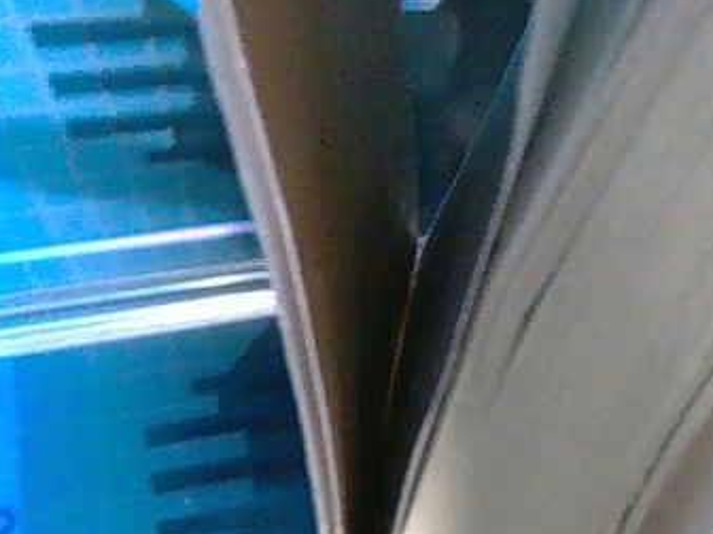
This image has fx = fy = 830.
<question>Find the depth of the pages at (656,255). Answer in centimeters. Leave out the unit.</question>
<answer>5.2</answer>
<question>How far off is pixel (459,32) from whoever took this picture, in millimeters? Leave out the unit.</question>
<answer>554</answer>
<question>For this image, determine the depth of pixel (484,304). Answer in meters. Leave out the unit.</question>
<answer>0.052</answer>
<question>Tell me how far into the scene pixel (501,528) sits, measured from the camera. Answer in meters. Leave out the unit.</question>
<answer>0.056</answer>
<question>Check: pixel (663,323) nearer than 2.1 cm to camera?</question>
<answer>no</answer>
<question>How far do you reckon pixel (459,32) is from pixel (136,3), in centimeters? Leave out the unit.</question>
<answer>19.9</answer>
